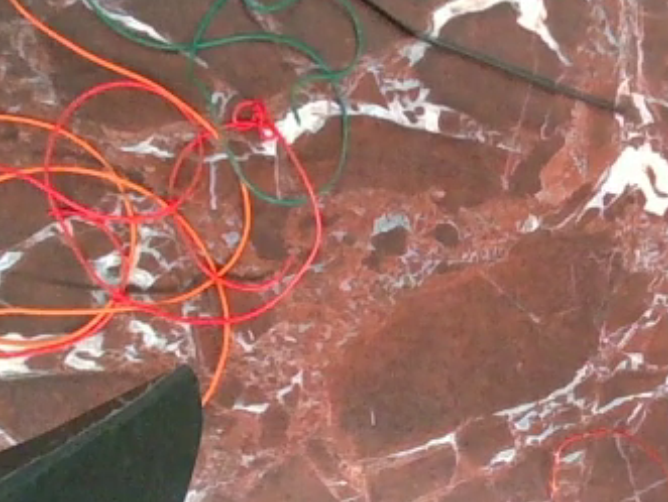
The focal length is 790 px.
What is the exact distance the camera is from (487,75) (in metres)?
0.380

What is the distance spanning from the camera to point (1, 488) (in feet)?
0.301

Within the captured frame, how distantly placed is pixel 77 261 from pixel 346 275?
113 mm

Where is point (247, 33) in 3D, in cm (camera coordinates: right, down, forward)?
(-3.8, -9.7, 36.4)

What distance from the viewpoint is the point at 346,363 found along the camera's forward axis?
358 millimetres

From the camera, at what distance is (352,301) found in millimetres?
360

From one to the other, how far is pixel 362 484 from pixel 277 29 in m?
0.209

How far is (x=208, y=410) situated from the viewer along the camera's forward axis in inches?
13.66

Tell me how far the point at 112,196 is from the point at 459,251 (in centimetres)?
15.5

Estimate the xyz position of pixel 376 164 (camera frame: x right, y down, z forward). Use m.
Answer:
(0.020, -0.040, 0.368)

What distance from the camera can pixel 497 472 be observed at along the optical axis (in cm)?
36.4

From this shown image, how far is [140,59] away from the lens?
1.168 feet

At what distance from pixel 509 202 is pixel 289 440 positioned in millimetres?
152

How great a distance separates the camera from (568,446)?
1.214ft

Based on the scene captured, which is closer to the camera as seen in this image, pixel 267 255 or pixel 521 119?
pixel 267 255

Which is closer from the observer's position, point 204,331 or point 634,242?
point 204,331

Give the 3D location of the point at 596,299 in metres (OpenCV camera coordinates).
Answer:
(0.130, 0.024, 0.379)

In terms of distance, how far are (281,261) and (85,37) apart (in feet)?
0.410

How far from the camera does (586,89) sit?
38.8 cm

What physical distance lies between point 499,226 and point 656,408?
0.404 ft

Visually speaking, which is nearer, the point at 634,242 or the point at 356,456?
the point at 356,456
